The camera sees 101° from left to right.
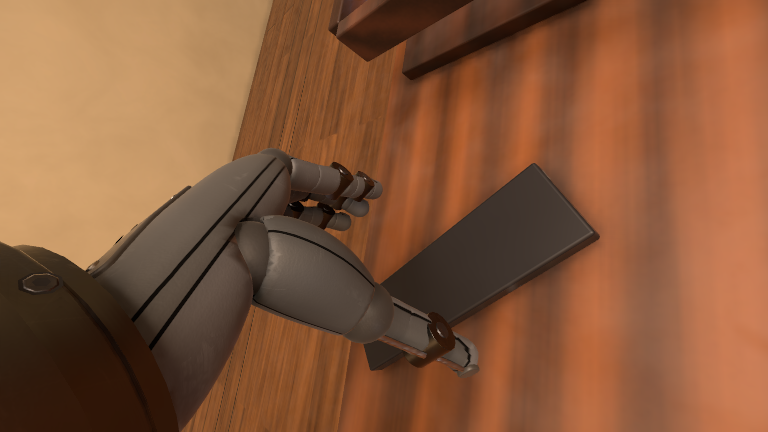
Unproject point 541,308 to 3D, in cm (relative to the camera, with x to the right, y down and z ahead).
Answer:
(9.0, 5.3, 18.3)

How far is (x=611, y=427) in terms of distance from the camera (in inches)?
5.87

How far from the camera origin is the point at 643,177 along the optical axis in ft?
0.538

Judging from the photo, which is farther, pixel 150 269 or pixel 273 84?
pixel 273 84

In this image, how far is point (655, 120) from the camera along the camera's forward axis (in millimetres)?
166

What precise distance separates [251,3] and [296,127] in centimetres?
141.8

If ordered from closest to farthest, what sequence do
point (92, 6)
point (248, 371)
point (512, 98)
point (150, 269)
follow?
point (150, 269) → point (512, 98) → point (248, 371) → point (92, 6)

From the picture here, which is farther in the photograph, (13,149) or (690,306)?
(13,149)

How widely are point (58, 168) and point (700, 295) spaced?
89.27 inches

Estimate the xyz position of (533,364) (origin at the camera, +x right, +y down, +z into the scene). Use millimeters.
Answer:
(83, 82, 178)

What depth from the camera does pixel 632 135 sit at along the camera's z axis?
6.77 inches

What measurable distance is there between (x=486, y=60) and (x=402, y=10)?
0.263 ft

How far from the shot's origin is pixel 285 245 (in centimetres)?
7.7

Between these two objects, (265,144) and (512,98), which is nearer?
(512,98)

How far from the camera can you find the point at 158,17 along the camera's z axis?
6.230 ft

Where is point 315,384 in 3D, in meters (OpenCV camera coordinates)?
(-0.212, 0.522, 0.994)

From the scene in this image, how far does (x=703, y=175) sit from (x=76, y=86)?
235.7 centimetres

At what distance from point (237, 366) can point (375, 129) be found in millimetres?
1155

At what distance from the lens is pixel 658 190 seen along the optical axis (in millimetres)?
159

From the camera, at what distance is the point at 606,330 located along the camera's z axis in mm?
159

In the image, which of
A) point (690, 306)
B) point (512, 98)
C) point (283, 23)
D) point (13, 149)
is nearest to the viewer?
point (690, 306)

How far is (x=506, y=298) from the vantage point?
0.649 ft

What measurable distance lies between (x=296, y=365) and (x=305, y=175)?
3.691 feet
